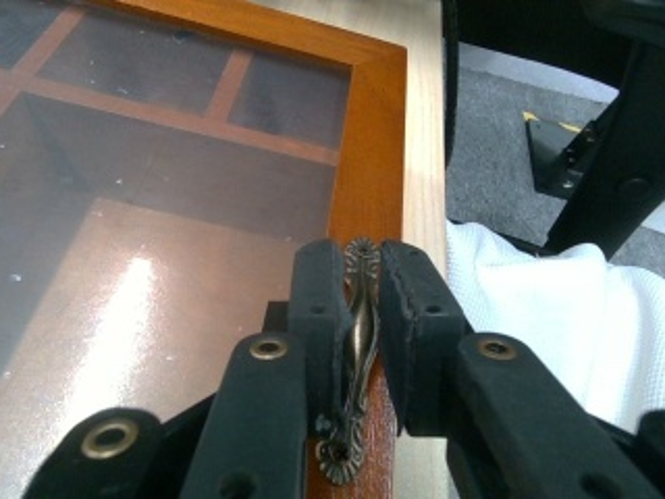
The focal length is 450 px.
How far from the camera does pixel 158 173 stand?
176 mm

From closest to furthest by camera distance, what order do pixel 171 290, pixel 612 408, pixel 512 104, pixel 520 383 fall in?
1. pixel 520 383
2. pixel 171 290
3. pixel 612 408
4. pixel 512 104

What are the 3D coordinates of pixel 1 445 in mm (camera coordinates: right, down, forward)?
(-94, 55, 122)

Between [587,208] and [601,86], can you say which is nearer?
[587,208]

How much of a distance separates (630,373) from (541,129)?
141.2cm

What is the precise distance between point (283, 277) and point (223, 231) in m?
0.029

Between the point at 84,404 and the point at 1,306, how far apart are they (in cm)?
4.4

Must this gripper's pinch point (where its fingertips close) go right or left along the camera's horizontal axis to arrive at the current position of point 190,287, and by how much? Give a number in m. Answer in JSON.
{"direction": "left", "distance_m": 0.057}

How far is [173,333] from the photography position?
14.6cm

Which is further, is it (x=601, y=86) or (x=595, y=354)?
(x=601, y=86)

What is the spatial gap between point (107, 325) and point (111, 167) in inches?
2.68

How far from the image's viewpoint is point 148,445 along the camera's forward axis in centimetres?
5.5

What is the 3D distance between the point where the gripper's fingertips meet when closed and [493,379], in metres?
0.052

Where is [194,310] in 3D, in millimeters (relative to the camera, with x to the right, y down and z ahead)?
(-48, 21, 154)

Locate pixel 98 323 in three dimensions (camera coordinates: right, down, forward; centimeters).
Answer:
(-7.4, 2.3, 13.9)

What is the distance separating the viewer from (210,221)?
17.1cm

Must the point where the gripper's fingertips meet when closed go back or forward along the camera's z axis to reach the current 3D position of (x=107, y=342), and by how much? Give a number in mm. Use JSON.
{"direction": "forward", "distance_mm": 22}

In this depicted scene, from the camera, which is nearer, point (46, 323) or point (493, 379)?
point (493, 379)

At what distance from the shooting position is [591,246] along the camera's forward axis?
321 millimetres

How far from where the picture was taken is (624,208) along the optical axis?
15.65 inches

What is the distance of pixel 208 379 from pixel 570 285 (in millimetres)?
211

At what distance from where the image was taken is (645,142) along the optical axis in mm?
350

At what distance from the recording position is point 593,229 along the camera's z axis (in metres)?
0.423

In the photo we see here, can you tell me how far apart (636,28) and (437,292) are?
28.8cm

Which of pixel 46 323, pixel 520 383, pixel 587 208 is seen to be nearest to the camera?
pixel 520 383

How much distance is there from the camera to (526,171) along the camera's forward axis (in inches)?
53.72

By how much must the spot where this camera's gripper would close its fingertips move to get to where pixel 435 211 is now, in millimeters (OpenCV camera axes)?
(45, -26, 114)
